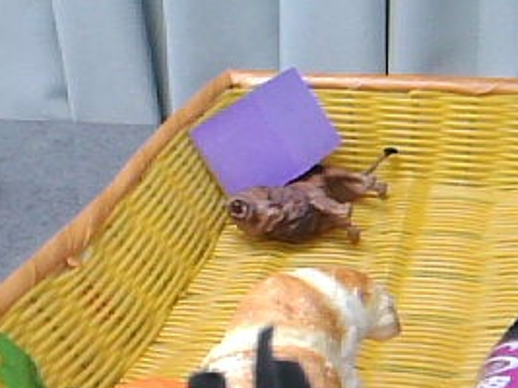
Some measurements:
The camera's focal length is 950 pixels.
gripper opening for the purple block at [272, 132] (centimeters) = 7.8
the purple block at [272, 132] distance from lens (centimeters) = 57.3
